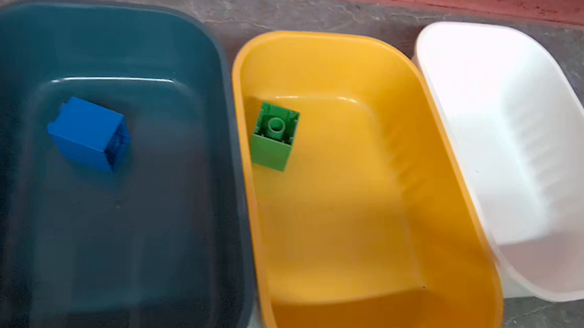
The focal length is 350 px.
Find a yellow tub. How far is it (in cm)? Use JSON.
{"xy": [380, 292], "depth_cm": 27.7}
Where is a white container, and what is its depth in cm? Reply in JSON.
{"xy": [559, 211], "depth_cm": 34.4}
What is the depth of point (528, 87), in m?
0.369
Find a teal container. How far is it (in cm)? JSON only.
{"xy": [70, 269], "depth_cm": 23.4}
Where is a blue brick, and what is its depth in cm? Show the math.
Position in the image: (87, 132)
Endpoints: (78, 162), (99, 105)
Size in the image = √((99 − 78)² + (162 − 105)²) = 61 px
Actual size ≈ 4.2 cm
Depth = focal length × actual size ÷ size in the image = 350 × 4.2 ÷ 61 = 24.1 cm
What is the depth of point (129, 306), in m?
0.233
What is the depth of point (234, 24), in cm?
36.0
